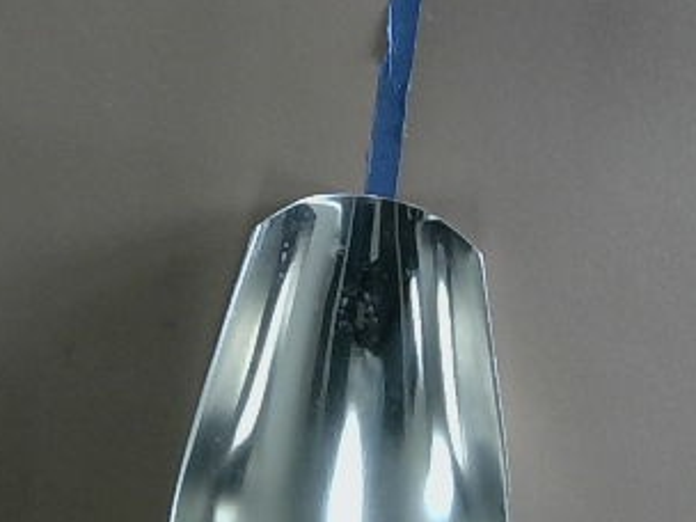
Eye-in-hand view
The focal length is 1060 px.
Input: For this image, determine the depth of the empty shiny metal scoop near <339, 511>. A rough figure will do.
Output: 0.31 meters
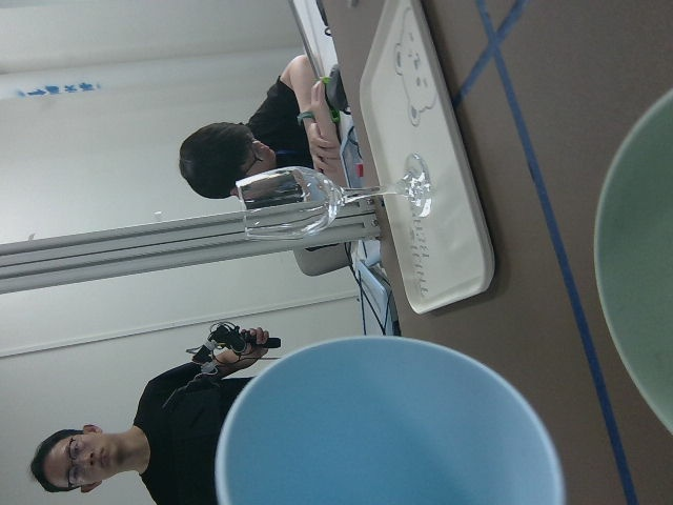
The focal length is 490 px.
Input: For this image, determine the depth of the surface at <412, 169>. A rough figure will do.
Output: 0.54 meters
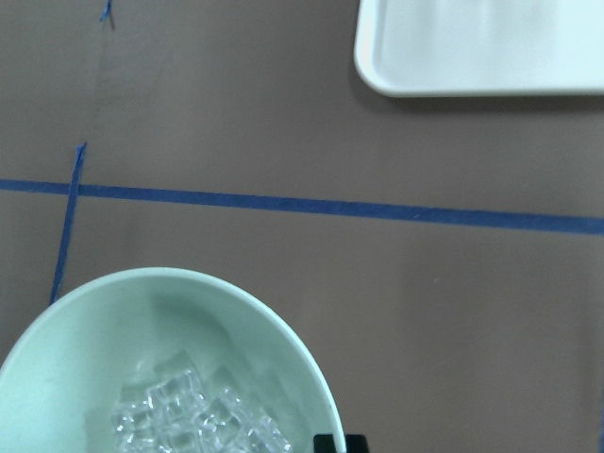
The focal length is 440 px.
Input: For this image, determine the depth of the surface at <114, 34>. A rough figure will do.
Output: 0.39 meters
